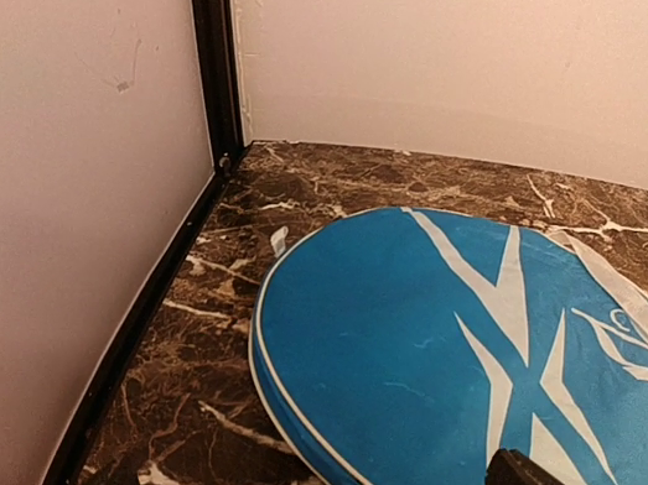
Q1. How far does pixel (591, 358) sit from pixel (299, 470)?
Options: 9.4 cm | 5.3 cm | 16.8 cm | 3.0 cm
A1. 16.8 cm

Q2. Give the 3D distance separating pixel (611, 302) and pixel (338, 196).
Options: 5.8 cm | 9.1 cm | 22.6 cm | 14.3 cm
A2. 22.6 cm

Q3. Give an estimate of the distance between pixel (150, 113) and pixel (208, 113).
Options: 25.3 cm | 5.7 cm | 2.7 cm | 12.0 cm
A3. 12.0 cm

